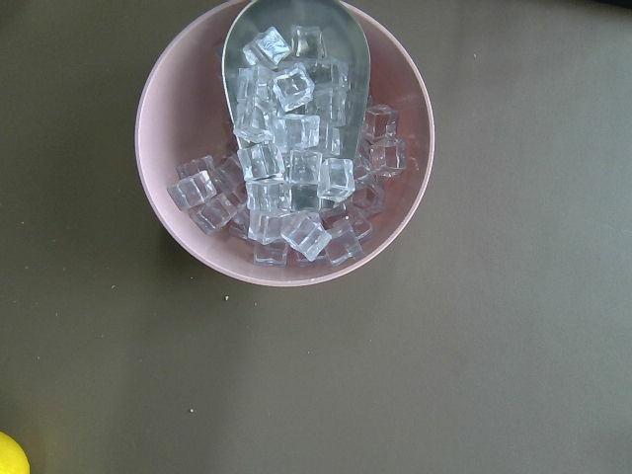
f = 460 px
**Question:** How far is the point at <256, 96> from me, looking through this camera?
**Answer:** About 30.8 cm.

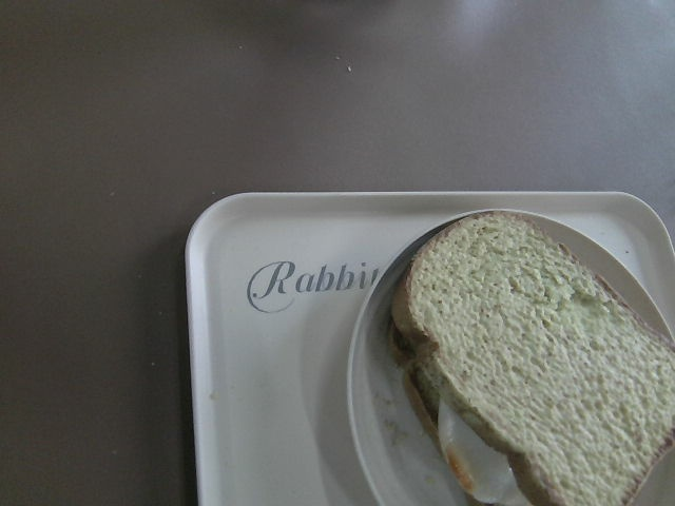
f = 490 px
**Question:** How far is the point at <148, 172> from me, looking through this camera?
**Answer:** About 26.3 cm.

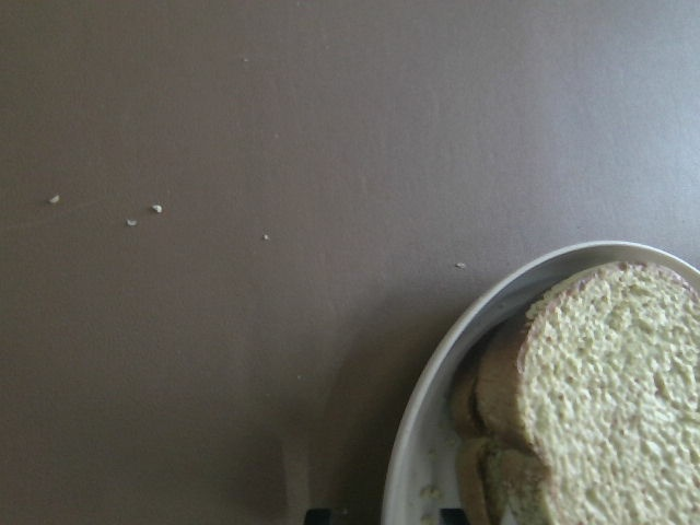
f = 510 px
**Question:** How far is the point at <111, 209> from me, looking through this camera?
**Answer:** About 15.5 cm.

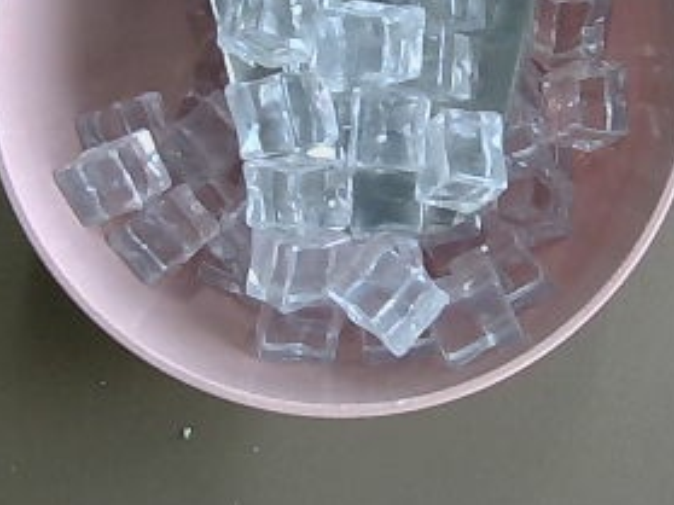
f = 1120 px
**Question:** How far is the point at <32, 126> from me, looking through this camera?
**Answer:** About 33.0 cm.

